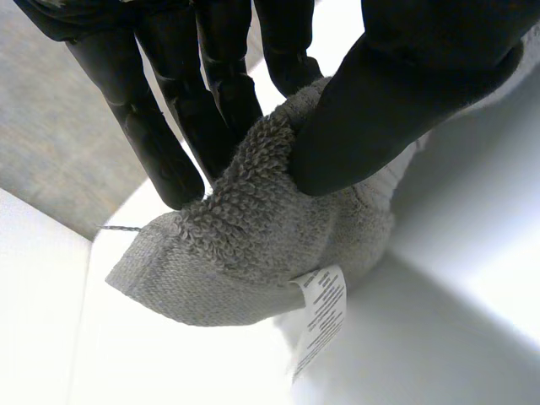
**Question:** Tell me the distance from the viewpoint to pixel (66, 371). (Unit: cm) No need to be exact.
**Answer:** 42 cm

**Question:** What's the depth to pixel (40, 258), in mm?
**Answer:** 546 mm

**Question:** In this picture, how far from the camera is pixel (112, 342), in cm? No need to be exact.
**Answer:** 40 cm

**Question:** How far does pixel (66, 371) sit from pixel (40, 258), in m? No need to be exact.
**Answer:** 0.22 m

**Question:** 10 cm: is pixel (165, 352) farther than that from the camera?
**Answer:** yes

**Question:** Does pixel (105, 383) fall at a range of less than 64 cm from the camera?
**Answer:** yes

